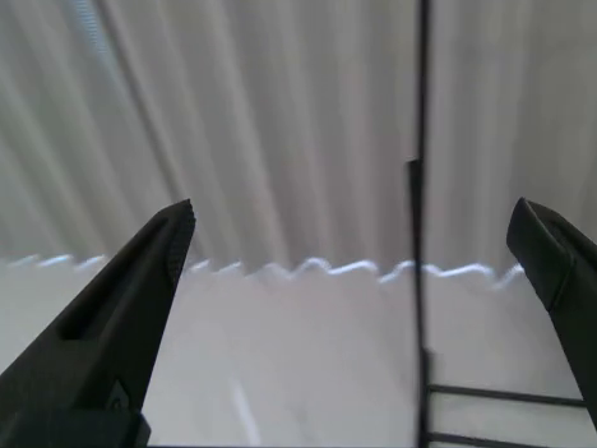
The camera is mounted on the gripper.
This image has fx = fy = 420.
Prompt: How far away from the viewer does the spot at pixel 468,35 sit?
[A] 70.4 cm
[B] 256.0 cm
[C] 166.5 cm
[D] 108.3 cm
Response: [D]

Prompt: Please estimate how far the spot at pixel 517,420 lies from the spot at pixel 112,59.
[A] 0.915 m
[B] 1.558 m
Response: [B]

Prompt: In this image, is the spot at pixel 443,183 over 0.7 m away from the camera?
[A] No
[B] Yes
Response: [B]

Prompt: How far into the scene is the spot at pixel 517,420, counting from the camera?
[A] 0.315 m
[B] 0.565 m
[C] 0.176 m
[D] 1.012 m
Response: [D]

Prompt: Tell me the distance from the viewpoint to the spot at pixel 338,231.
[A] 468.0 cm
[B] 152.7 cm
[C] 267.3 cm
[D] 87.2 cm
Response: [B]

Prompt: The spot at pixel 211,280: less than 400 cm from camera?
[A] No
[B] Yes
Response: [B]

